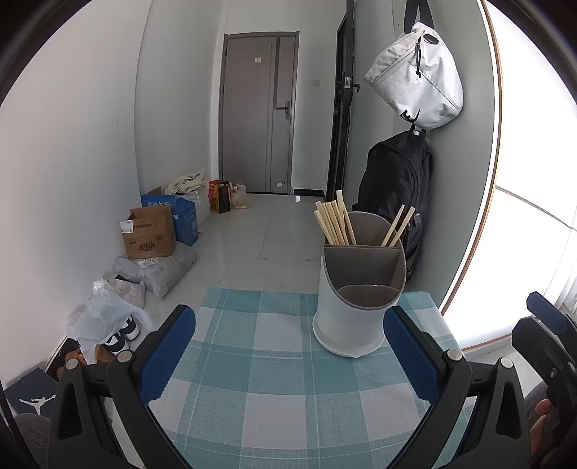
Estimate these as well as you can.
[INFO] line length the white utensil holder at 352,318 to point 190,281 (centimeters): 98.9
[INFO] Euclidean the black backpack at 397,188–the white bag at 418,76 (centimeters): 26.2
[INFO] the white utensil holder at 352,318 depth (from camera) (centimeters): 23.9
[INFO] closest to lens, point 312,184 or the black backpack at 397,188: black backpack at 397,188
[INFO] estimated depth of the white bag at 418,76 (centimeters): 27.6
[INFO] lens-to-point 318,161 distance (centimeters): 233.0
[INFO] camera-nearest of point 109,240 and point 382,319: point 382,319
